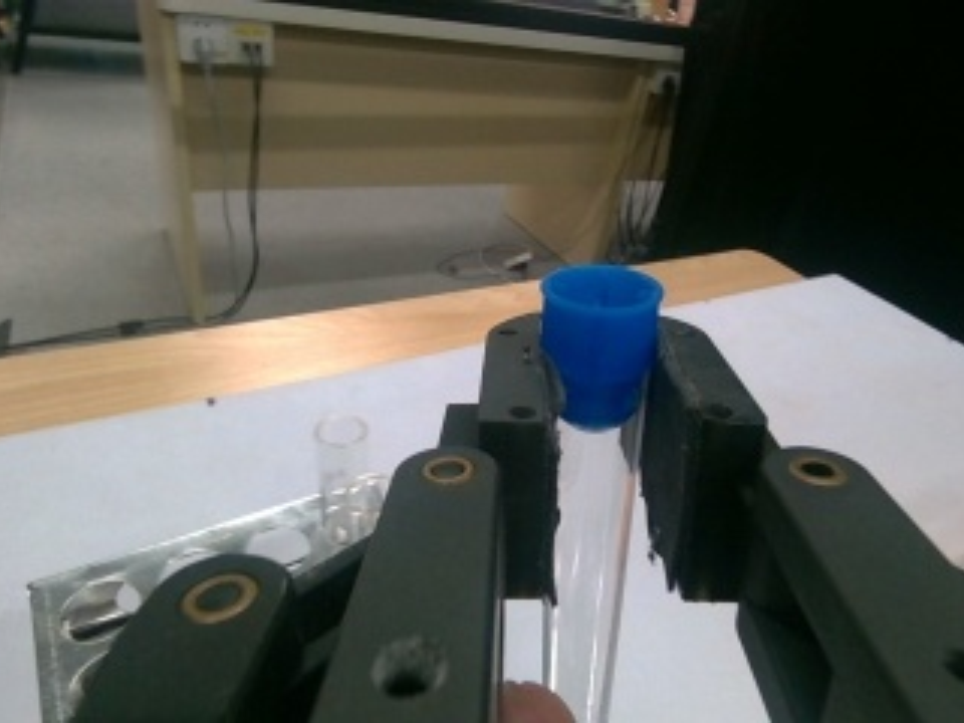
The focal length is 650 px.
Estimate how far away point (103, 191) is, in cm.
208.6
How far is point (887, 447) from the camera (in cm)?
43.0
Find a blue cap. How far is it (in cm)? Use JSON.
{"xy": [600, 344], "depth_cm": 9.5}
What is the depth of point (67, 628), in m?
0.169
